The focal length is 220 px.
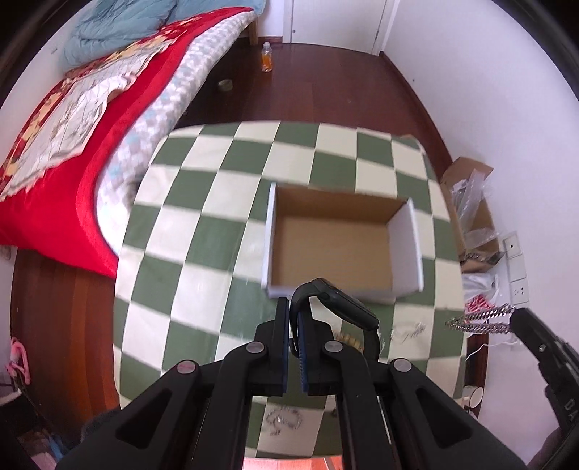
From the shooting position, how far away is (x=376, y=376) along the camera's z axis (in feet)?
0.21

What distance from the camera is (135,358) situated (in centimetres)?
23.6

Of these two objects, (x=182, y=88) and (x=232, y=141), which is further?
(x=182, y=88)

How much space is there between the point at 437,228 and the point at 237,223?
337mm

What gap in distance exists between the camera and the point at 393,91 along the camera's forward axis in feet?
4.01

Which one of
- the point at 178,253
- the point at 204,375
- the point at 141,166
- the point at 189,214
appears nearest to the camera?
the point at 204,375

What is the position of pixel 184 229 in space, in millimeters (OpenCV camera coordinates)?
(-161, -23, 307)

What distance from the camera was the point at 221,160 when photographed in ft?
1.16

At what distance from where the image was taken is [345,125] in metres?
1.02

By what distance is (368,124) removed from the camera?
1041 millimetres

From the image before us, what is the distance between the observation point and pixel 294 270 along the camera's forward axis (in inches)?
11.58

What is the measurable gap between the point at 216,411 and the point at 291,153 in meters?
0.38

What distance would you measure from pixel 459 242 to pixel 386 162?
49.5cm

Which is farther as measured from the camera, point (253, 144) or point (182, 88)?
point (182, 88)

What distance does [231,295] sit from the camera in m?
0.28

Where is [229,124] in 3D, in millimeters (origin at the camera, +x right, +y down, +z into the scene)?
(-124, -242, 385)

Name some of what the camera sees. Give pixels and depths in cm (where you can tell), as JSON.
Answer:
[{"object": "open white cardboard box", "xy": [343, 245], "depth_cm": 30.9}, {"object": "red-quilted bed", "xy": [96, 159]}, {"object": "green-and-cream checkered table", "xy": [203, 245], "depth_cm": 30.0}, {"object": "black watch", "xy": [336, 303], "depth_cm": 10.7}]

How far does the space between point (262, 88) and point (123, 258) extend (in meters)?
1.29
